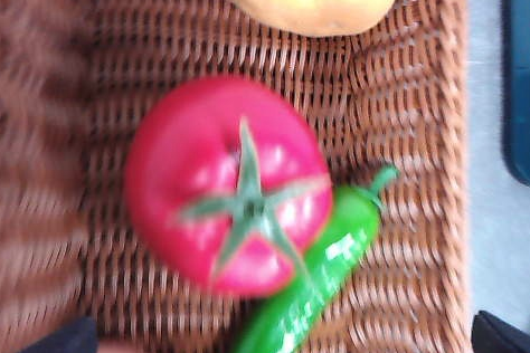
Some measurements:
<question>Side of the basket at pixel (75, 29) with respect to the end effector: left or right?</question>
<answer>left</answer>
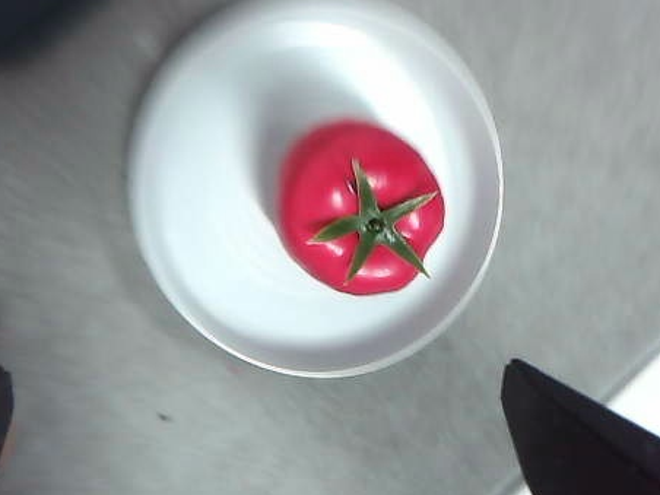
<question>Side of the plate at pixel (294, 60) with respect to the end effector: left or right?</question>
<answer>right</answer>
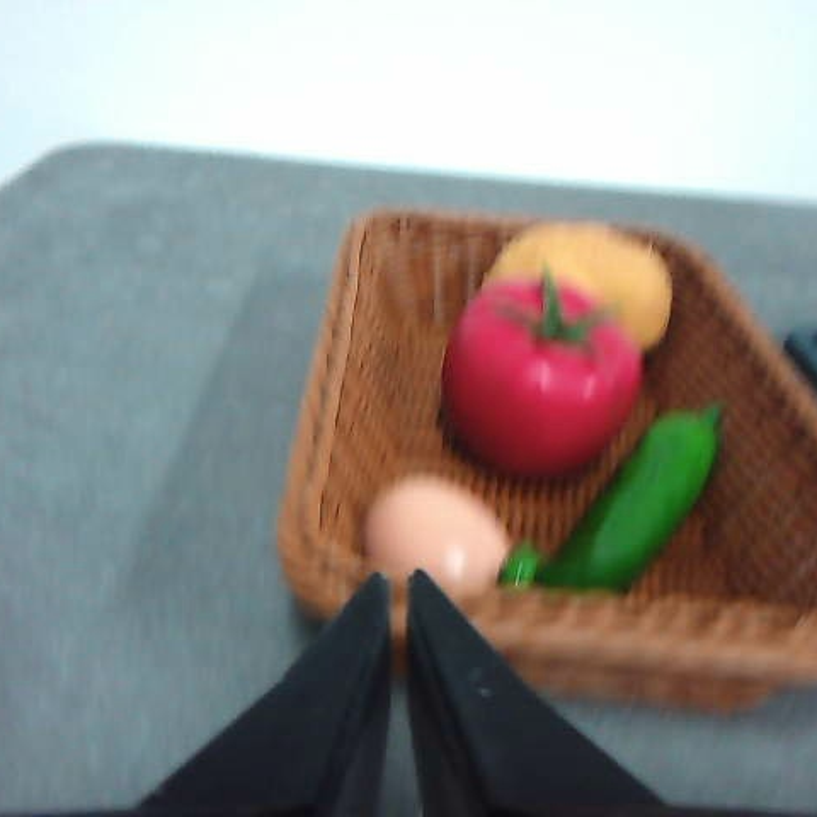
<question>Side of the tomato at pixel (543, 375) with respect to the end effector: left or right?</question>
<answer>right</answer>
